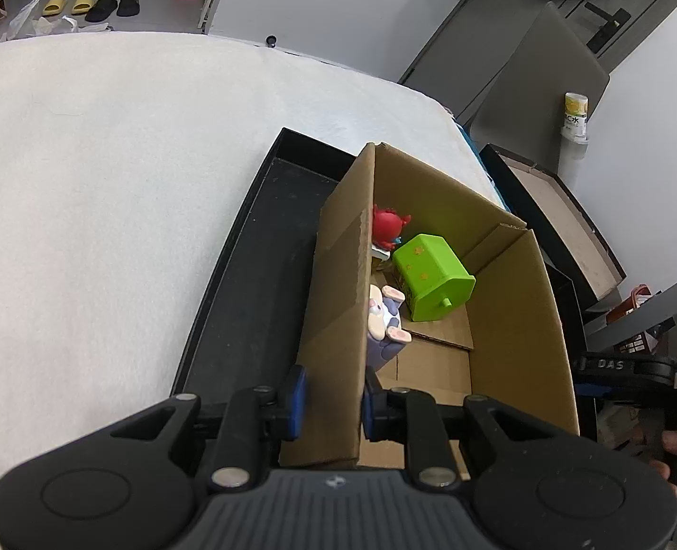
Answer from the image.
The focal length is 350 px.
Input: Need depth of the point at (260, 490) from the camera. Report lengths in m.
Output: Approximately 0.052 metres.
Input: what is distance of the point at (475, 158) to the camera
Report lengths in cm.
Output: Approximately 50.9 centimetres.
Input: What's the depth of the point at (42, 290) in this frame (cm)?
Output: Approximately 16.5 centimetres.
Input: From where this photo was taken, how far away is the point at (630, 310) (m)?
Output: Approximately 0.479 metres.
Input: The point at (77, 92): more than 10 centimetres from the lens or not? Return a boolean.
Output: True
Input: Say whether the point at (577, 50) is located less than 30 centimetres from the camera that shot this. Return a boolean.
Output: False
